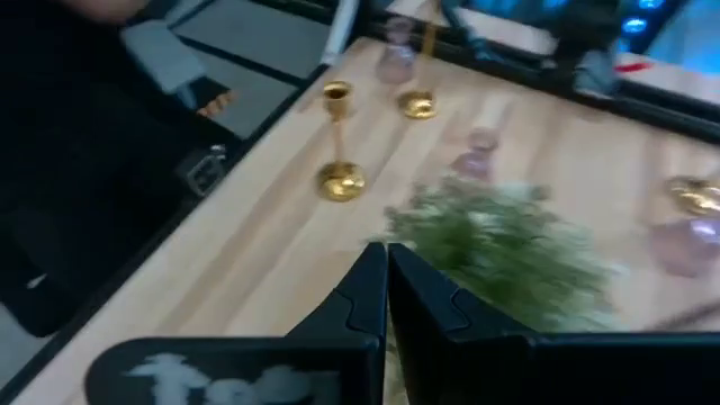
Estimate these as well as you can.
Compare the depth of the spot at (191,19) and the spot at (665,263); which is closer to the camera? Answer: The spot at (665,263).
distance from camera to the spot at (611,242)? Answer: 44.9 centimeters.
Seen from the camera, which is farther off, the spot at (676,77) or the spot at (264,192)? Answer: The spot at (676,77).
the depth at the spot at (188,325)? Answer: 39.4 centimeters.
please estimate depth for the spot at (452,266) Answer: 22.5 centimeters.
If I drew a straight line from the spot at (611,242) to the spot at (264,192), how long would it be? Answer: 44.9 centimeters.
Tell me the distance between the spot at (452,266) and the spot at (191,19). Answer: 262.3 centimeters.
